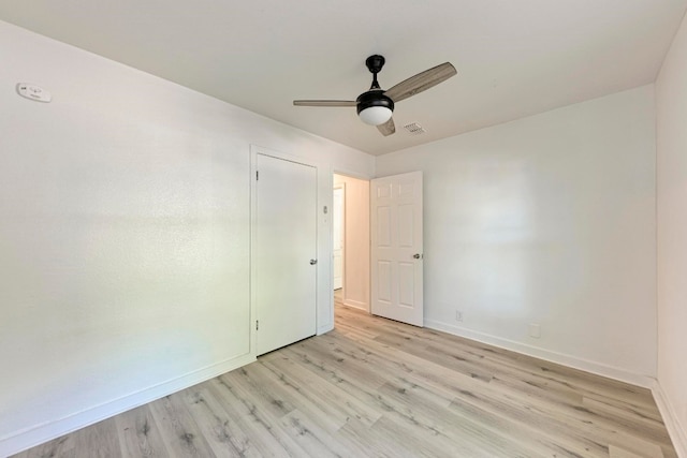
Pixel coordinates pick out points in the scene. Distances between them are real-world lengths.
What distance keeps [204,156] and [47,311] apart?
1.47 meters

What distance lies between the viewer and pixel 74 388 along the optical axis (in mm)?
1745

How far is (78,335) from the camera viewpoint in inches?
69.5

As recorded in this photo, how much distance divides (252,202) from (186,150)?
27.9 inches

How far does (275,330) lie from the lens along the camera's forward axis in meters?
2.88

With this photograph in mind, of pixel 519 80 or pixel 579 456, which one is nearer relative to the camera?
pixel 579 456

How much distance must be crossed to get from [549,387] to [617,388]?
1.75 feet

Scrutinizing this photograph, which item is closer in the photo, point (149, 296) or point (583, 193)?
point (149, 296)

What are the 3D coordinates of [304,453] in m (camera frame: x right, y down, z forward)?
(-0.23, 1.31, 1.57)

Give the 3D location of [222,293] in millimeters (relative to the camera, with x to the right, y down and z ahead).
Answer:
(-1105, 589, 2459)

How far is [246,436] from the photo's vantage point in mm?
1708

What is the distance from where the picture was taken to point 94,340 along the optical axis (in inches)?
71.7

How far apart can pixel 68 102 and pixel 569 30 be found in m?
3.15

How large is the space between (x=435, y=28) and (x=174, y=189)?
2.17 m

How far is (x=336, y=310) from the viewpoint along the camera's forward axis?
14.3ft

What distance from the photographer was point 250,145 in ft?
8.75

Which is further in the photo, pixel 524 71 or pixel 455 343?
pixel 455 343

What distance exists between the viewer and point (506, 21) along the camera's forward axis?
1.54m

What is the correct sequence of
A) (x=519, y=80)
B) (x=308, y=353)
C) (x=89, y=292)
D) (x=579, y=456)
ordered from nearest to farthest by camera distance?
(x=579, y=456) → (x=89, y=292) → (x=519, y=80) → (x=308, y=353)

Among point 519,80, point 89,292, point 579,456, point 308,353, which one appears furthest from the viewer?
point 308,353

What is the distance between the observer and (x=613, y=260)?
2.34 metres

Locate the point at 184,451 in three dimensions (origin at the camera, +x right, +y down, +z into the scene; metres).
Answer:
(-0.94, 1.32, 1.59)

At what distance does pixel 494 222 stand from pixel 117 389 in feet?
12.1
